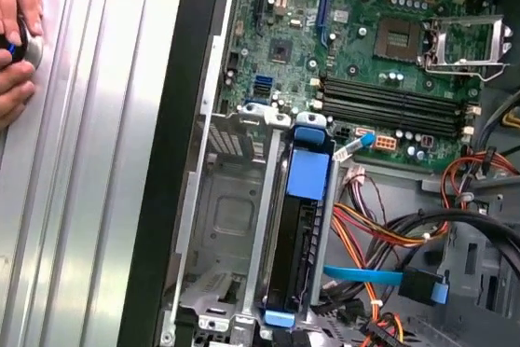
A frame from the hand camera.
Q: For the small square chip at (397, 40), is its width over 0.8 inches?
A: Yes
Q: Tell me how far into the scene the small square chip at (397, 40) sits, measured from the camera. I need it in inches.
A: 14.2
